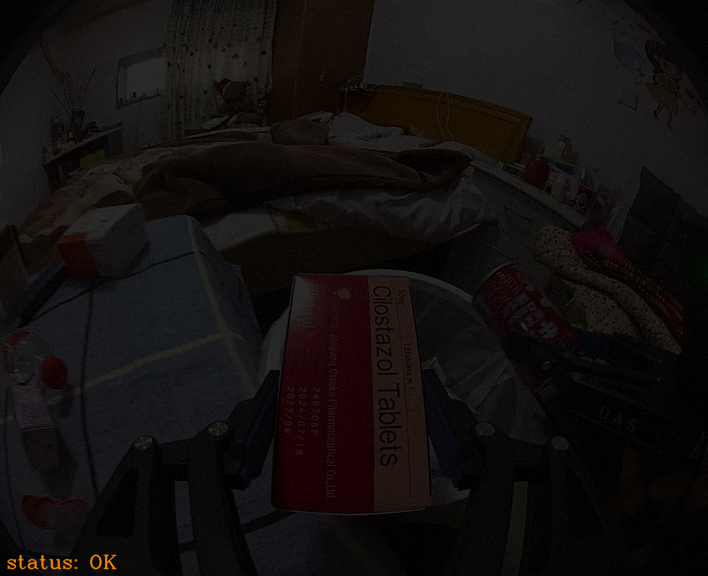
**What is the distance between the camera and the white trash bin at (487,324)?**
About 174 mm

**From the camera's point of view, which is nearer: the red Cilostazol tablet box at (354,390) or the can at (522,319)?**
The red Cilostazol tablet box

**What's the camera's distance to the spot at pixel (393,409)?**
About 100 mm

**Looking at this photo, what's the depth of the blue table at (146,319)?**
About 217 mm

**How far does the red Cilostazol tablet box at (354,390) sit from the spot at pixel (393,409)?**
About 17 mm

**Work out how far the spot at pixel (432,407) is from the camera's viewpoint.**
About 95 mm

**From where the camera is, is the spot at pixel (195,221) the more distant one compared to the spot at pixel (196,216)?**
No

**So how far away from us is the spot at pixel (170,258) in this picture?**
About 293 mm

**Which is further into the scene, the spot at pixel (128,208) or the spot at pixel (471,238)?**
The spot at pixel (471,238)

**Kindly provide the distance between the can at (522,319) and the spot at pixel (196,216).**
About 670 mm

